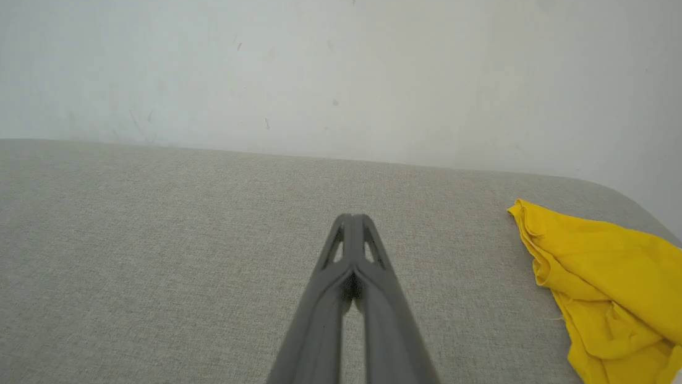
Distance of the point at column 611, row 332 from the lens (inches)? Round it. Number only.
7
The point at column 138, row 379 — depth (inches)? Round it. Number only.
7
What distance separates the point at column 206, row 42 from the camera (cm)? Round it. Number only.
48
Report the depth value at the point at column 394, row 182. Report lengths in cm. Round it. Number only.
37
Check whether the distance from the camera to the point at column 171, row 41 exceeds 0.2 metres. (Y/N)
Y.
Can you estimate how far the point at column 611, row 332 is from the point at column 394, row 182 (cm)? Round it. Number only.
24
